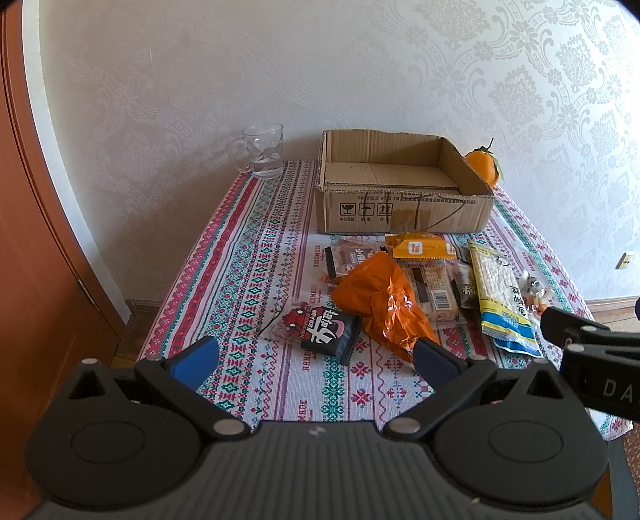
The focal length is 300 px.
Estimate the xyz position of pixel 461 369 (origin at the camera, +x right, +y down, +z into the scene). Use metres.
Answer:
(0.051, 0.035, 0.091)

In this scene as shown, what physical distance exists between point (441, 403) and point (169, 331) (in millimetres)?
293

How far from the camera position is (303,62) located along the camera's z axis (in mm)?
460

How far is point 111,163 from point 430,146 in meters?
0.752

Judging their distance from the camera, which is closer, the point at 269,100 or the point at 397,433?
the point at 397,433

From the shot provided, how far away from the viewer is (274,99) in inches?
20.14

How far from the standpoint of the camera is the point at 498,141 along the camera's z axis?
529 millimetres

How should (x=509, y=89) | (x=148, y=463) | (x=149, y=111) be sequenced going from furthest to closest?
(x=149, y=111)
(x=509, y=89)
(x=148, y=463)

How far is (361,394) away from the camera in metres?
0.236

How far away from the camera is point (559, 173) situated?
55.0cm

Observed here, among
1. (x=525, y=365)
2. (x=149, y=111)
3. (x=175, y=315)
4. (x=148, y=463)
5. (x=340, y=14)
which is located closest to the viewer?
(x=148, y=463)

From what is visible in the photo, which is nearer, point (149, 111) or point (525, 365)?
point (525, 365)

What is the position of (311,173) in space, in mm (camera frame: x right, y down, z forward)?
(-9, -187, 563)

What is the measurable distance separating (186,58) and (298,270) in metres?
0.492

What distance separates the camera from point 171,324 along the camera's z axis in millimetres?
296

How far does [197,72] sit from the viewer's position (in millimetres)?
466

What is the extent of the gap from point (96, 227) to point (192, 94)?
52.2 cm

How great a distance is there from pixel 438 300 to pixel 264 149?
39.6 cm

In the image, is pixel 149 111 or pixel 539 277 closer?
pixel 539 277

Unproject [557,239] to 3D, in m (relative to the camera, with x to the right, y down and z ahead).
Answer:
(0.736, -0.090, 0.683)

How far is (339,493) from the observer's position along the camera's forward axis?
0.041 metres

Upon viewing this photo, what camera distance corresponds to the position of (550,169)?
549mm

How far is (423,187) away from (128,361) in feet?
3.306
